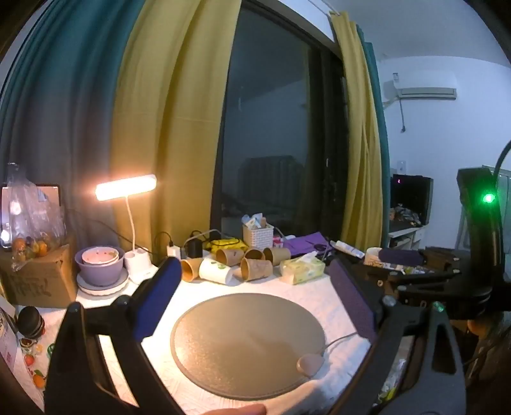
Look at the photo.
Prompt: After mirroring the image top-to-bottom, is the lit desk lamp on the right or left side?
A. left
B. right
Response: A.

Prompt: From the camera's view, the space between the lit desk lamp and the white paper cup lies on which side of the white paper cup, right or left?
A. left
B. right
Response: A.

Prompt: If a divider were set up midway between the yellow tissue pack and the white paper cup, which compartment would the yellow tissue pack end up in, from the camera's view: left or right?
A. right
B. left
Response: A.

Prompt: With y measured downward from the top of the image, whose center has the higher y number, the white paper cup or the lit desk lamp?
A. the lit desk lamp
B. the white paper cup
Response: B.

